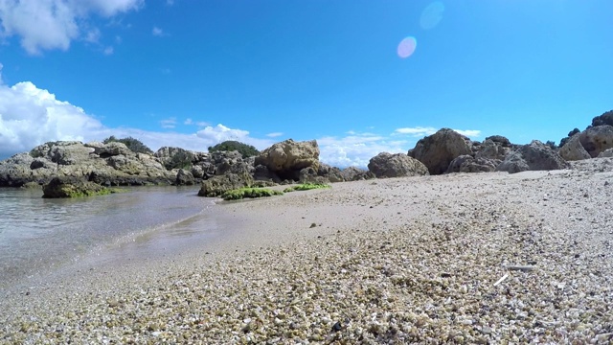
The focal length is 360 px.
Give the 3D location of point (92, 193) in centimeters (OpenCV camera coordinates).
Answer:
(-1521, 146, 2533)

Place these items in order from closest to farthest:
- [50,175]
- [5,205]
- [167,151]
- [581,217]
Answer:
[581,217] < [5,205] < [50,175] < [167,151]

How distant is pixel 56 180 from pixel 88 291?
893 inches

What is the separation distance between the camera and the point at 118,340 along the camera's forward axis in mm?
3459

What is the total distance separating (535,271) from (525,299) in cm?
96

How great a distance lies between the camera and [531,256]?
5.01 meters

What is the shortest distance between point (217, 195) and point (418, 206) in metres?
15.4

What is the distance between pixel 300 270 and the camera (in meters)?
5.24

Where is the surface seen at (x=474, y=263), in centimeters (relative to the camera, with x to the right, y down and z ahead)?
(232, 125, 493)

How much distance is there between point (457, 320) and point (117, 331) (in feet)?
11.1

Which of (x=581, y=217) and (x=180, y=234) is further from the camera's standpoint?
(x=180, y=234)

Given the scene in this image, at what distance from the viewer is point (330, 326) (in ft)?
11.5

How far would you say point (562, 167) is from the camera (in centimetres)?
2045

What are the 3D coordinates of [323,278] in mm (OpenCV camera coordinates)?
(224, 1417, 4773)

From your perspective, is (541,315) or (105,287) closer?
(541,315)

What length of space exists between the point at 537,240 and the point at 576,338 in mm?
3293

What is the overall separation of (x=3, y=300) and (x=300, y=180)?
1089 inches

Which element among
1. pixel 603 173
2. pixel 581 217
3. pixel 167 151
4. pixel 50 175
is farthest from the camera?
pixel 167 151

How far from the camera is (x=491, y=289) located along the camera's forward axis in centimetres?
395

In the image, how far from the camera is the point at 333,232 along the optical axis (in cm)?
809

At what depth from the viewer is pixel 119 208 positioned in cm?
1638

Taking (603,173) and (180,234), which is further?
(603,173)

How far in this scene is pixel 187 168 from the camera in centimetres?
5834
